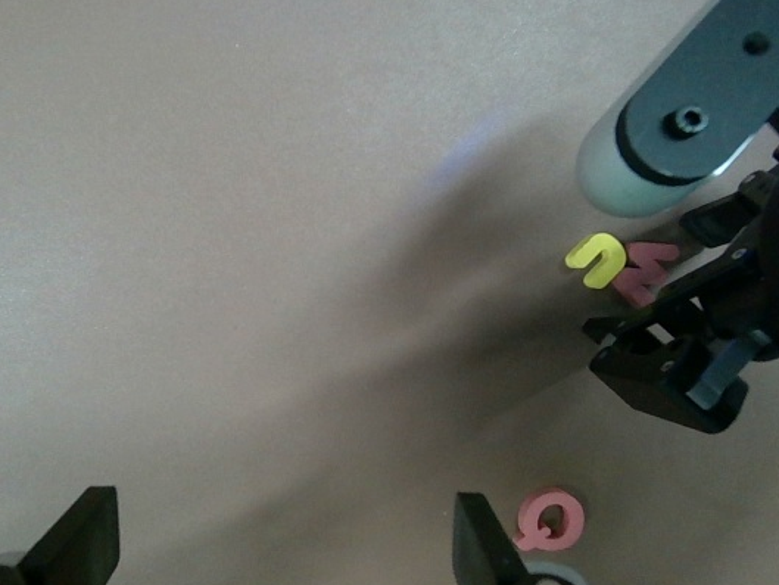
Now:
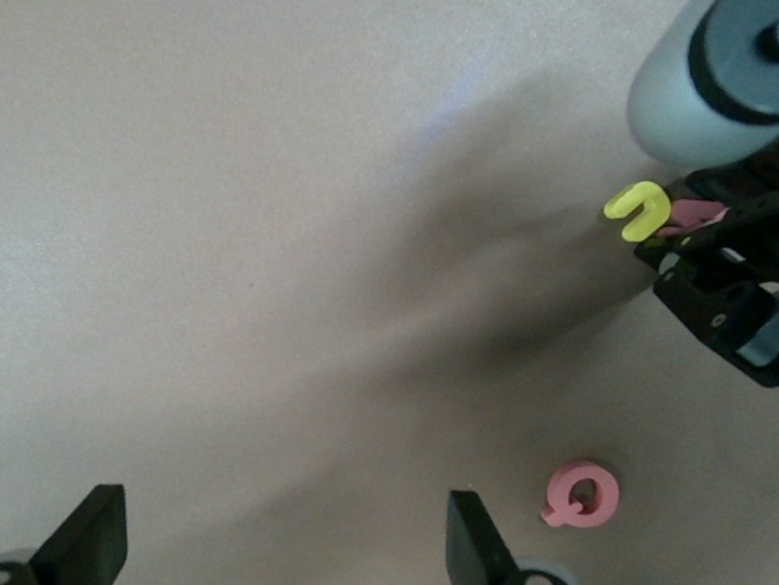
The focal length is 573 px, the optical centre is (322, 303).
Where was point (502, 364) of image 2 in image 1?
[474, 398]
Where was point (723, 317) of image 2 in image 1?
[671, 363]
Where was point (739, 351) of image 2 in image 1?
[688, 394]
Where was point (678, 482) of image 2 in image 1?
[639, 506]
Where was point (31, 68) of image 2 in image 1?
[23, 124]
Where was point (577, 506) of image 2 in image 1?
[546, 530]
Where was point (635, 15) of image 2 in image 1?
[588, 74]
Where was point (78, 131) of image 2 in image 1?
[68, 184]
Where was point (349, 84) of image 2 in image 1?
[326, 138]
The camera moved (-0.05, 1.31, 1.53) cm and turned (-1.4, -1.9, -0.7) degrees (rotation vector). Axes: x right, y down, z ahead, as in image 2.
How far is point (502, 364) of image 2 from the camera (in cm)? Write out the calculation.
In image 1: (474, 398)
Lens distortion: small
With the camera's turn undone = (474, 398) rotated by (1.4, 1.9, 0.7) degrees = (493, 386)
Parallax in y = 386 - 364 = 22 px
Pixels from centre = 386 - 303 = 83 px
Depth = (focal length × move down - pixels from centre × move ahead) / parallax = (573 × 1.31 - 83 × 1.53) / 22 = (750.63 - 126.99) / 22 = 623.64 / 22 = 28.3 cm
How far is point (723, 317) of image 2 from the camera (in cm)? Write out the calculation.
In image 1: (671, 363)
Lens distortion: small
With the camera's turn undone = (671, 363) rotated by (1.4, 1.9, 0.7) degrees = (696, 354)
Parallax in y = 354 - 317 = 37 px
Pixels from centre = 354 - 303 = 51 px
Depth = (focal length × move down - pixels from centre × move ahead) / parallax = (573 × 1.31 - 51 × 1.53) / 37 = (750.63 - 78.03) / 37 = 672.6 / 37 = 18.2 cm
